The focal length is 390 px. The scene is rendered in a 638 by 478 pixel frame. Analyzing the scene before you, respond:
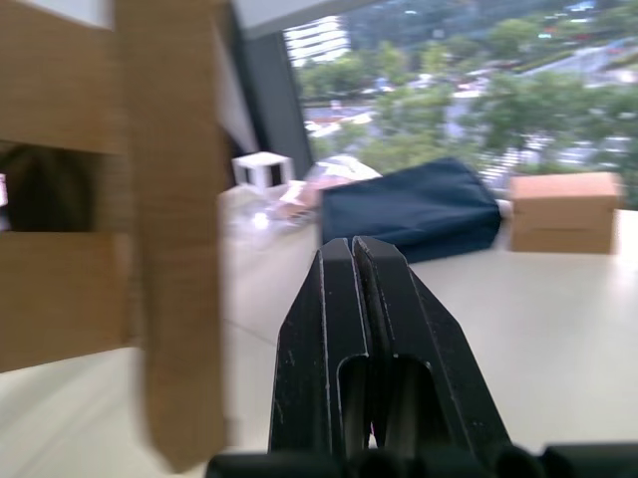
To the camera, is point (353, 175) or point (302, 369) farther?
point (353, 175)

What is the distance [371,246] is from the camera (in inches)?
3.38

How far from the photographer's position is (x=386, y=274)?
0.245ft

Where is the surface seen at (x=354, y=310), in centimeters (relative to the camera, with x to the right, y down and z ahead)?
(0.6, 1.3, 6.7)

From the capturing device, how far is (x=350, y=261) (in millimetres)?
80

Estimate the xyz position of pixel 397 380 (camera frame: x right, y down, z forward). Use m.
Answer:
(0.012, 0.023, 0.061)

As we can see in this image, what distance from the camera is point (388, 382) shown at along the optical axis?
6.1 cm

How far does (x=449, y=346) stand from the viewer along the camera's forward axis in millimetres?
63

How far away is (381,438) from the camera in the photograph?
0.07 metres

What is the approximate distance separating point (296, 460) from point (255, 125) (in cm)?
85.8

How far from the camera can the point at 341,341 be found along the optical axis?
6.2 centimetres

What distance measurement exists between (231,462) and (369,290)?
3.6 centimetres

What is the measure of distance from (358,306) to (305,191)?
1.699 feet

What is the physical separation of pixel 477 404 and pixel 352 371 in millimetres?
19

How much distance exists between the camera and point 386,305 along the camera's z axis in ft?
0.22

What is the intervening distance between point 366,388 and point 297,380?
0.039 ft

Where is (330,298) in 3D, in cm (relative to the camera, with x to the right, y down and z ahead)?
(0.2, 1.1, 7.0)

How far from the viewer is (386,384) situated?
6.2cm

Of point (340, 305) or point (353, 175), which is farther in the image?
point (353, 175)

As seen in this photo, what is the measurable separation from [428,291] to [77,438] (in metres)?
0.36
